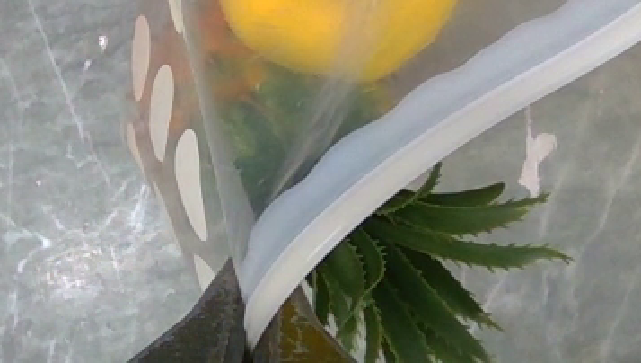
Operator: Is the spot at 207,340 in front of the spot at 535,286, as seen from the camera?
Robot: yes
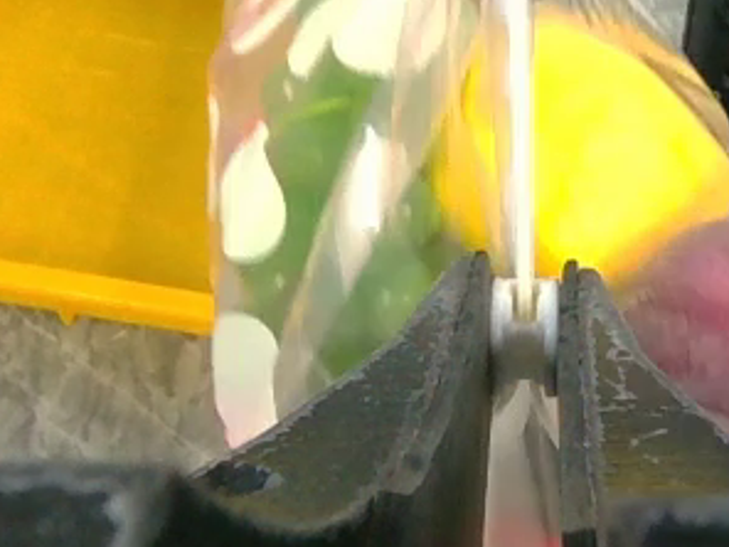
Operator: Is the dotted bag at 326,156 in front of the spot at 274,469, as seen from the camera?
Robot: no
